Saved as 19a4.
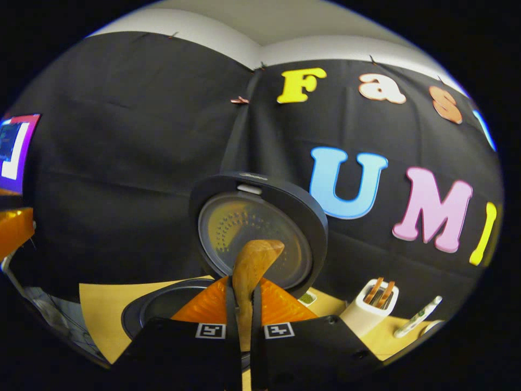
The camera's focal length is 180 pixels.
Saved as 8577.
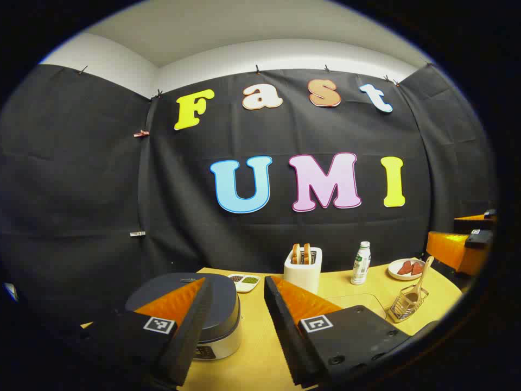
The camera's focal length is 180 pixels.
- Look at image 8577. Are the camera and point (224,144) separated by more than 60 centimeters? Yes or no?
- Yes.
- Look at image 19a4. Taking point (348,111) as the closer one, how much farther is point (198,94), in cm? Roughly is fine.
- 23 centimeters farther.
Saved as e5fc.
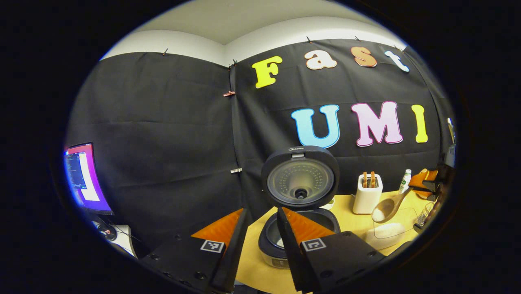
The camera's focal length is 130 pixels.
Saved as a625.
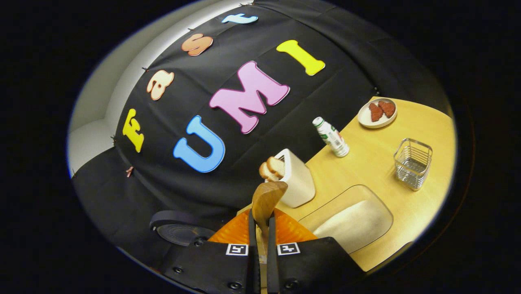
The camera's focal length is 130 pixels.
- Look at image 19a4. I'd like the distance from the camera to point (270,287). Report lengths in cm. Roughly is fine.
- 11 centimeters from the camera.
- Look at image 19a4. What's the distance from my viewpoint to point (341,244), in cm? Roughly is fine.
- 61 centimeters or so.
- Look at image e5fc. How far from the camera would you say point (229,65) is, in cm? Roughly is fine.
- 112 centimeters, roughly.
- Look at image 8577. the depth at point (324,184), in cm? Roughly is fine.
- Close to 83 centimeters.
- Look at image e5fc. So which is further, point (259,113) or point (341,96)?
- Point (259,113) sits farther back.
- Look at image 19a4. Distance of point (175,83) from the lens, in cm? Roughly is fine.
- Somewhere near 73 centimeters.
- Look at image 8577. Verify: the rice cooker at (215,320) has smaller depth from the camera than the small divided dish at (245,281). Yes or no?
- Yes.
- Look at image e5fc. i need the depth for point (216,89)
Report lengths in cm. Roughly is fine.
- I'd say 99 centimeters.
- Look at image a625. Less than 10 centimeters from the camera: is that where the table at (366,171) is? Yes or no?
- No.
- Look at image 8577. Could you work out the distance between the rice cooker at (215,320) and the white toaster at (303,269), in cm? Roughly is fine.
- Close to 36 centimeters.
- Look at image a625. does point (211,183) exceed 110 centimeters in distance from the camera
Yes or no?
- No.
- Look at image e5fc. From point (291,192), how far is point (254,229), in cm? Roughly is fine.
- roughly 32 centimeters
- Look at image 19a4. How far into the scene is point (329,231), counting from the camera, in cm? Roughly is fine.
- I'd estimate 64 centimeters.
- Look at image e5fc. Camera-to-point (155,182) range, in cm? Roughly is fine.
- I'd say 53 centimeters.
